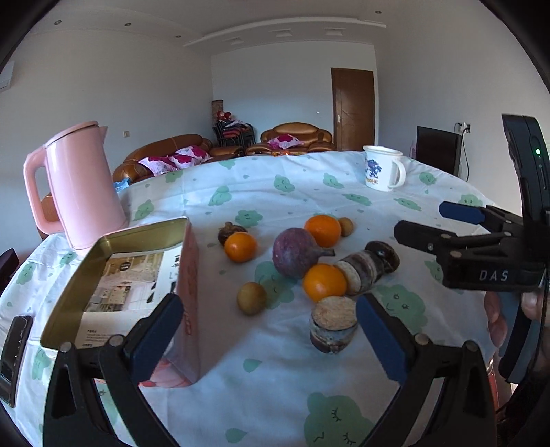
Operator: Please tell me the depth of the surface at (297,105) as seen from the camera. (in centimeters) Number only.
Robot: 364.7
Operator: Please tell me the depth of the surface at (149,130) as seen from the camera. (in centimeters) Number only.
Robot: 249.4
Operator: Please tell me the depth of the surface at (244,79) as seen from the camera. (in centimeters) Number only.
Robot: 356.7
